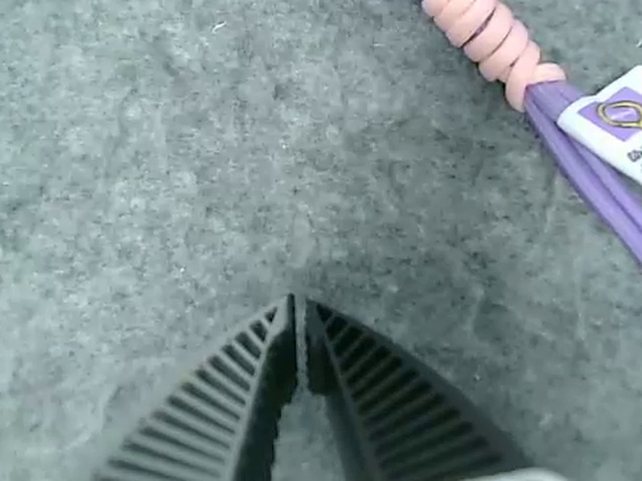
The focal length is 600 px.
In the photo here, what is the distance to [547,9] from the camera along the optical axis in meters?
0.169

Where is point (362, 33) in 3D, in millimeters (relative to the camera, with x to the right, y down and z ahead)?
(12, -59, 168)

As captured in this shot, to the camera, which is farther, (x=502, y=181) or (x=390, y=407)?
(x=502, y=181)

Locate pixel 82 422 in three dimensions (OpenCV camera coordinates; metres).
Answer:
(-0.057, 0.043, 0.147)

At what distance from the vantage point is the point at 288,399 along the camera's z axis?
0.410 feet

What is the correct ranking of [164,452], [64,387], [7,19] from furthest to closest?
1. [7,19]
2. [64,387]
3. [164,452]

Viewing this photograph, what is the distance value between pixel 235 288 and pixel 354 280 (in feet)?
0.100

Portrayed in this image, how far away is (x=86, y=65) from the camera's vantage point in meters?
0.167

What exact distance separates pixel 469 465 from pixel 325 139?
0.101 m

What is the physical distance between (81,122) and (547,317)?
13.4 centimetres

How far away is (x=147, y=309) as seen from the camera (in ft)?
0.502

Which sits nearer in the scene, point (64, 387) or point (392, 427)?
point (392, 427)

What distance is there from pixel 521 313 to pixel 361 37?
0.088 meters

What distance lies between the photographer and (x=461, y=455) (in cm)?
8.3

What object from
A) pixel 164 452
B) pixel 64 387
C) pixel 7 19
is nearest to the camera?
pixel 164 452

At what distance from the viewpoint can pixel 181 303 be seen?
15.3 cm

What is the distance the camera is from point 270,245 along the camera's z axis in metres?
0.156

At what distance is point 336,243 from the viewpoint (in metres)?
0.155

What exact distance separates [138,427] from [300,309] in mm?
65

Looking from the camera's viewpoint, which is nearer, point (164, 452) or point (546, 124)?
point (164, 452)

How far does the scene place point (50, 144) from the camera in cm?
16.2

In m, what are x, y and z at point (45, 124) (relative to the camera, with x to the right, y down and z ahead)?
(-0.074, -0.031, 0.163)

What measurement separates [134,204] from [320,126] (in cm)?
5.4
